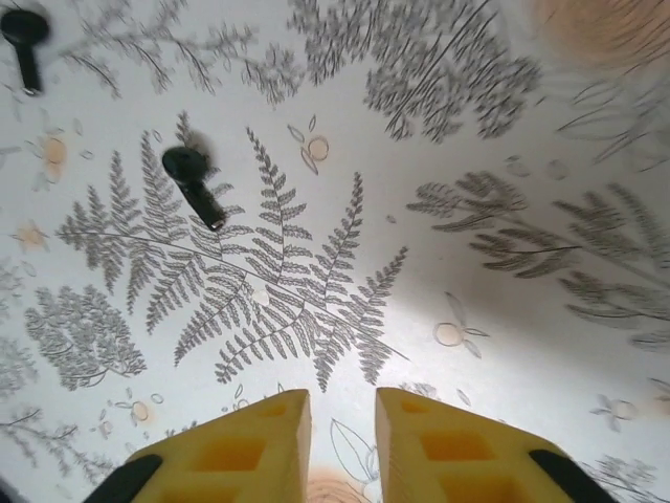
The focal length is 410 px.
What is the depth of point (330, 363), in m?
0.147
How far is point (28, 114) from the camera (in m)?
0.180
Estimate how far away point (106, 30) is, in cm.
15.9
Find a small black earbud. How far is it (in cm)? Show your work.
Position in the image: (184, 165)
Endpoints: (173, 148), (224, 218)
Apparent size = sqrt((224 - 173)^2 + (218 - 148)^2) = 87 px
Real size: about 3.0 cm
Distance from the camera = focal length * real size / apparent size = 410 * 3.0 / 87 = 14.1 cm
